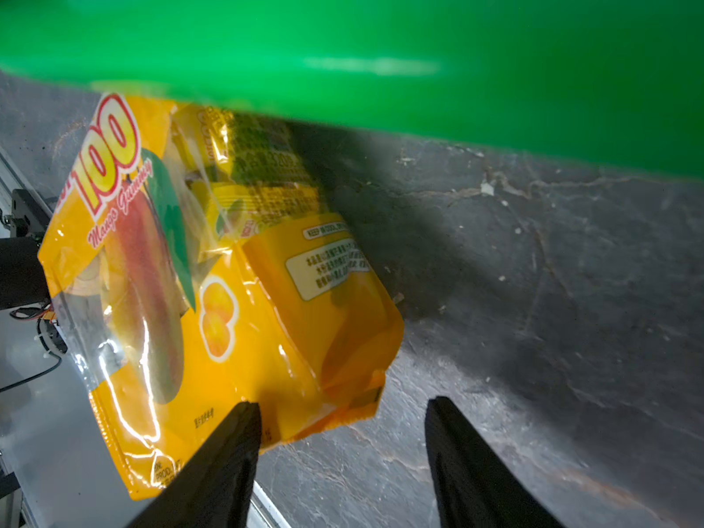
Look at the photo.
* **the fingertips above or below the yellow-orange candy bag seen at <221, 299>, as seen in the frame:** below
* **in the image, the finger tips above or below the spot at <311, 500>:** above
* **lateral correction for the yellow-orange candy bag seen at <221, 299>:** left
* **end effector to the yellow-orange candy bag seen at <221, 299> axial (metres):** 0.016
